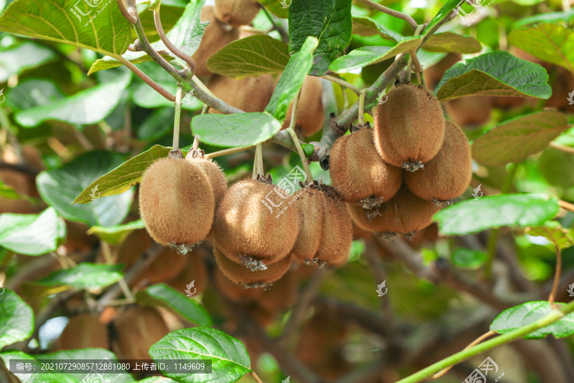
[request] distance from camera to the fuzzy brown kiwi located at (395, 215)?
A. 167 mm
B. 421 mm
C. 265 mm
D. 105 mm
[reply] B.
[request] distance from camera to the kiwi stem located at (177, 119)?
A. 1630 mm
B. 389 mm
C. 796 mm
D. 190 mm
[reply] B.
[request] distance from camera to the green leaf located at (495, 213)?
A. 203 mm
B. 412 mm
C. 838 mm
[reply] B.
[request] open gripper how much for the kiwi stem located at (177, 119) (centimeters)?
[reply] 0.3 cm.
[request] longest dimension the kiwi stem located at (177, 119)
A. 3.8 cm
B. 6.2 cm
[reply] A.
